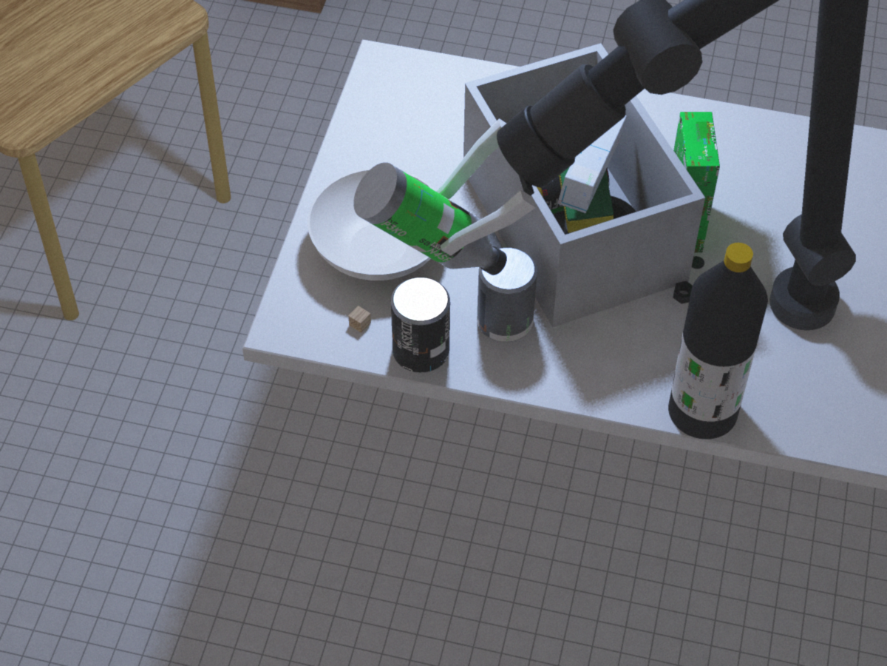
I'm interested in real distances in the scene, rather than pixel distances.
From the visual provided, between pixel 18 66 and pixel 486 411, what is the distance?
38.48 inches

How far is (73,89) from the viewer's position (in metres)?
2.721

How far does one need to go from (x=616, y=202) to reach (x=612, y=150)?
0.101 metres

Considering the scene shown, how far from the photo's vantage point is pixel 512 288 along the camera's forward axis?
6.811 feet

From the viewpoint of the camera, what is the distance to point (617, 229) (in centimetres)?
206.6

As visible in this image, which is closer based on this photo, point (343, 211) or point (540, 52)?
point (343, 211)

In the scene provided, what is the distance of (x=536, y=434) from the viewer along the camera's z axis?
2.873m

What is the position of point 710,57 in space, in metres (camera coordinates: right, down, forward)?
(0.551, -0.567, 3.430)

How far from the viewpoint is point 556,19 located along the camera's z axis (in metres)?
3.495

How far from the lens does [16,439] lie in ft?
9.380

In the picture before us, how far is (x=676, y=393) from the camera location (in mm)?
2045

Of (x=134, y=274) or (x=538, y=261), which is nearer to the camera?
(x=538, y=261)

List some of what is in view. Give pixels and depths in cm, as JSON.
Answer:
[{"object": "can", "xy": [508, 298], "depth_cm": 208.5}, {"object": "cube", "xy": [359, 319], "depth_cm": 215.8}]

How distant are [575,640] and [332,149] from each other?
0.877 metres

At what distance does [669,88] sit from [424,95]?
2.645 ft

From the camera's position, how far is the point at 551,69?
7.344 feet

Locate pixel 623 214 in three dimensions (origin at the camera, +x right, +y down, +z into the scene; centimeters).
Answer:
(24.2, -15.9, 224.2)
